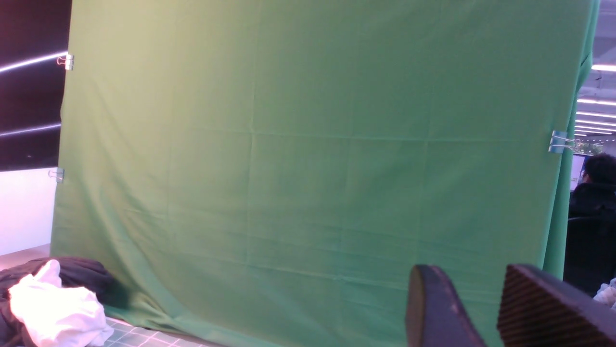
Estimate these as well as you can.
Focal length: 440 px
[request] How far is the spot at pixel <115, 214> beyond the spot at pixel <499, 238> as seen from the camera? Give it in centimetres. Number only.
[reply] 27.7
